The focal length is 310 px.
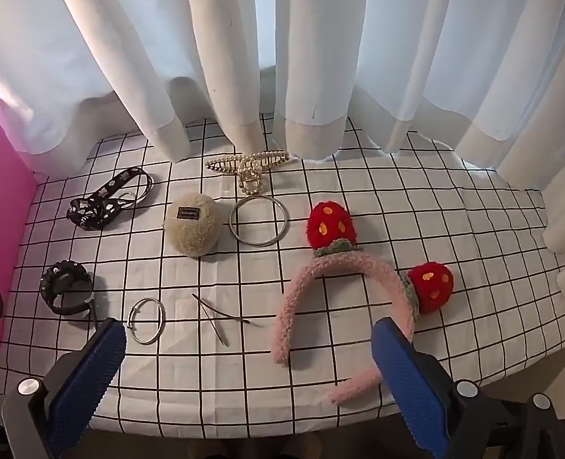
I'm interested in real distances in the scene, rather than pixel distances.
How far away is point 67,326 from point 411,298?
404 millimetres

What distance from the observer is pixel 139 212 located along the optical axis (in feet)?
1.25

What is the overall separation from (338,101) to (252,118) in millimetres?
108

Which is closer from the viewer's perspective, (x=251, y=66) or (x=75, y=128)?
(x=251, y=66)

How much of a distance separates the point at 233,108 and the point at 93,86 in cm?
24.2

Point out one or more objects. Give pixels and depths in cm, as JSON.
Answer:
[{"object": "black grid", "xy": [347, 378], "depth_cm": 29.6}, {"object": "white curtains", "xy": [297, 53], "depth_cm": 28.5}, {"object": "thin metal hairpin", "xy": [227, 315], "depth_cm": 32.0}]

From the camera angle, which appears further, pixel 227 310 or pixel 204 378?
pixel 227 310

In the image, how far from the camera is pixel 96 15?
0.694ft

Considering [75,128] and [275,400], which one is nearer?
[275,400]

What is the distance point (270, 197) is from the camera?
0.40 metres

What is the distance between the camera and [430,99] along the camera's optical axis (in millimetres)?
411

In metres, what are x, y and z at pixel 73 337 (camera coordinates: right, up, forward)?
(-0.251, -0.130, 0.295)

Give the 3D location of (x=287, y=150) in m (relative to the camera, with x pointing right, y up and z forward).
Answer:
(0.009, 0.111, 0.426)

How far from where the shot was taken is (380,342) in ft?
0.35

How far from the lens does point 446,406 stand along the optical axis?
63 millimetres

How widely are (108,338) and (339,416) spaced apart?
0.27 meters

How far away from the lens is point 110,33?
0.24 m

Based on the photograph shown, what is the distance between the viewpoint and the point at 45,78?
303 mm
